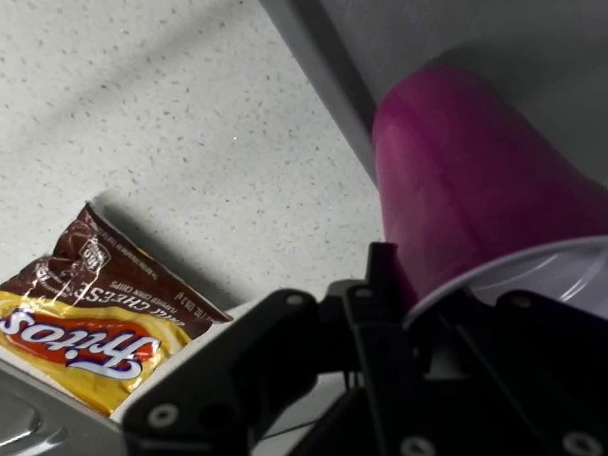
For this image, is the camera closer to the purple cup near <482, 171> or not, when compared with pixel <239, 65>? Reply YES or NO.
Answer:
YES
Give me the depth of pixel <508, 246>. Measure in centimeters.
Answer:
~11.1 centimeters
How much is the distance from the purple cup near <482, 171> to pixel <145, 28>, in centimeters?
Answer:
~17.0 centimeters
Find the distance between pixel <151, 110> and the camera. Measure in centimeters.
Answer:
~24.5 centimeters
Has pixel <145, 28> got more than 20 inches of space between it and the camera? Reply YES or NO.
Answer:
NO
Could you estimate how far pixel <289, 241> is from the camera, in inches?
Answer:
~12.1 inches
